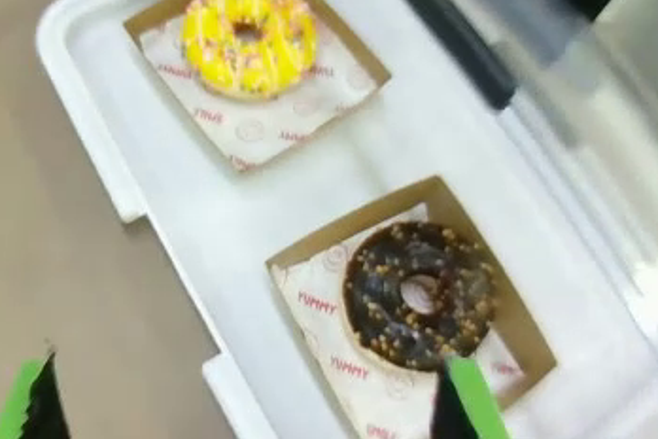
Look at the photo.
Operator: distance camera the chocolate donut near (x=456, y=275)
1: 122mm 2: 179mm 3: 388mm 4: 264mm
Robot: 3
